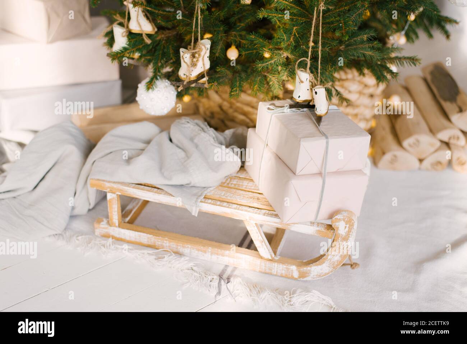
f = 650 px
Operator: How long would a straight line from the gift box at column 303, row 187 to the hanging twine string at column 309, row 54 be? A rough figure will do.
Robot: 1 ft.
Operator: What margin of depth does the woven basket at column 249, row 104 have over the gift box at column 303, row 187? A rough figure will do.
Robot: 2 ft.
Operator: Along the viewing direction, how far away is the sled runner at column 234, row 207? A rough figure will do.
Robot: 6 ft.
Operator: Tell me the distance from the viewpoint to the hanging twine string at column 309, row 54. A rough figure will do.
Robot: 6 ft.
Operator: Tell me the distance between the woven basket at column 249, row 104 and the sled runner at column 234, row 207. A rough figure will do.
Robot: 2 ft.
